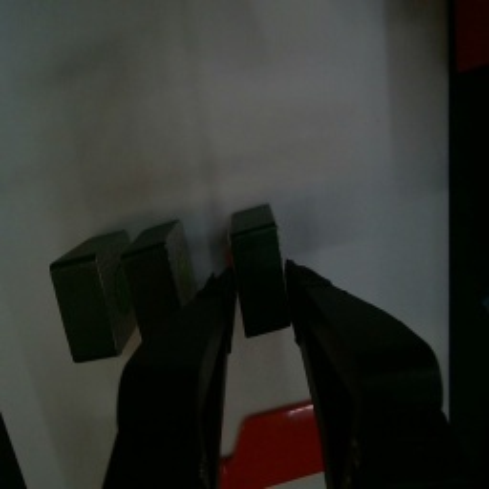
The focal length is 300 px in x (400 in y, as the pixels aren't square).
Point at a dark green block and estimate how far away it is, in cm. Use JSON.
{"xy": [253, 237], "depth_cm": 13.0}
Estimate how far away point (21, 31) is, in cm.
14.5
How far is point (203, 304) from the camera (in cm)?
10.4
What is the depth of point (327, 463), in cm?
10.1
